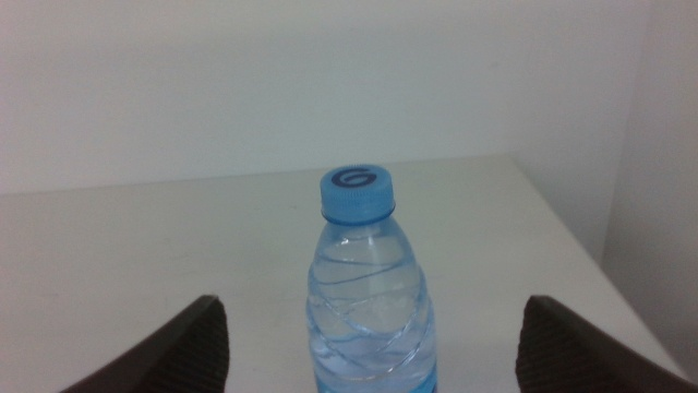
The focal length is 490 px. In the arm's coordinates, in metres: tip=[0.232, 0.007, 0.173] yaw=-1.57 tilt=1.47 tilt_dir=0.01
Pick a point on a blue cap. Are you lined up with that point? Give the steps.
Blue cap: at (354, 185)
Spot straight below the gripper: below the image
Offset right in the image ≈ -0.005 m
Offset up in the image ≈ 0.093 m
Image right, in the arm's axes = (cos(yaw), sin(yaw)) = (cos(-1.57), sin(-1.57)) = (0.001, -1.000)
Image up, in the arm's axes = (-sin(yaw), cos(yaw)) = (1.000, 0.001)
Move = offset right × image right + offset up × image up = -0.005 × (0.001, -1.000) + 0.093 × (1.000, 0.001) = (0.093, 0.005) m
Target = tip + move = (0.232, 0.007) + (0.093, 0.005) = (0.325, 0.012) m
Distance to move = √(0.093² + 0.005²) = 0.093 m
Lined up (within 0.02 m)? 0.093 ≥ 0.02, so no
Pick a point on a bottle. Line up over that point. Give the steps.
Bottle: at (376, 345)
Spot straight below the gripper: below the image
Offset right in the image ≈ -0.002 m
Offset up in the image ≈ 0.073 m
Image right, in the arm's axes = (cos(yaw), sin(yaw)) = (cos(-1.57), sin(-1.57)) = (0.001, -1.000)
Image up, in the arm's axes = (-sin(yaw), cos(yaw)) = (1.000, 0.001)
Move = offset right × image right + offset up × image up = -0.002 × (0.001, -1.000) + 0.073 × (1.000, 0.001) = (0.073, 0.002) m
Target = tip + move = (0.232, 0.007) + (0.073, 0.002) = (0.305, 0.009) m
Distance to move = √(0.073² + 0.002²) = 0.073 m
Lined up before the move (within 0.02 m)? 0.073 ≥ 0.02, so no
